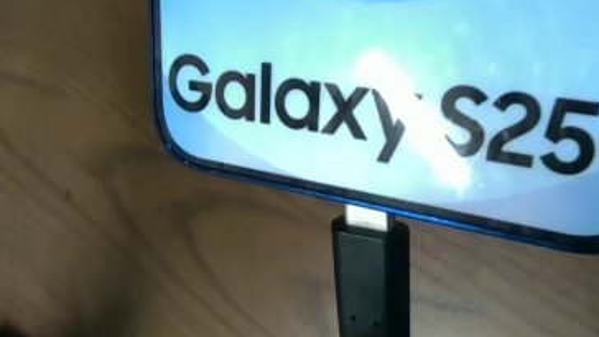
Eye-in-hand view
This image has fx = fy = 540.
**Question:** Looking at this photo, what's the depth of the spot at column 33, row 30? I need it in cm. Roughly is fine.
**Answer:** approx. 49 cm

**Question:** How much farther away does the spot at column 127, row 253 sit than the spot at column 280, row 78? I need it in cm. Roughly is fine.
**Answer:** approx. 31 cm

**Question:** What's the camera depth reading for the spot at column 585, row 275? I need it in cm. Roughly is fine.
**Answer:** approx. 24 cm

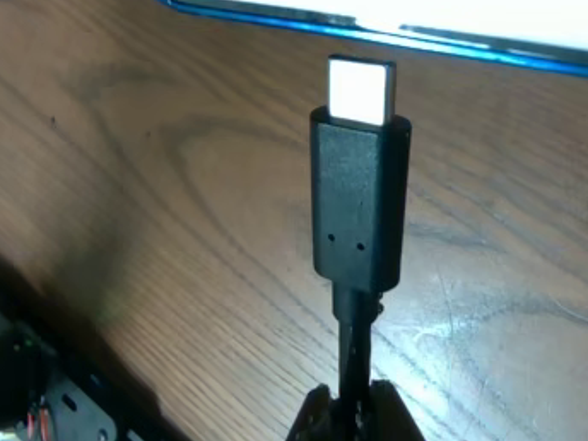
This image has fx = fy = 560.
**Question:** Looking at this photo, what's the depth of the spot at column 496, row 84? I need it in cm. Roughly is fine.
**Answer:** approx. 25 cm

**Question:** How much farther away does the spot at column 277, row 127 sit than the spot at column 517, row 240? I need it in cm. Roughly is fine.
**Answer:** approx. 7 cm

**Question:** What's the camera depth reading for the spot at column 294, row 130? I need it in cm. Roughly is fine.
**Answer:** approx. 31 cm

